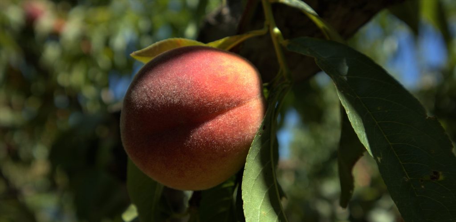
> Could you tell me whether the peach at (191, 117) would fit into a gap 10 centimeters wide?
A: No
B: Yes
B: Yes
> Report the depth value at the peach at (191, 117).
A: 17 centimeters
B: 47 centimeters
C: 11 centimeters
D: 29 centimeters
D: 29 centimeters
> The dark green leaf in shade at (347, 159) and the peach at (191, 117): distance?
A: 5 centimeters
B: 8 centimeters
B: 8 centimeters
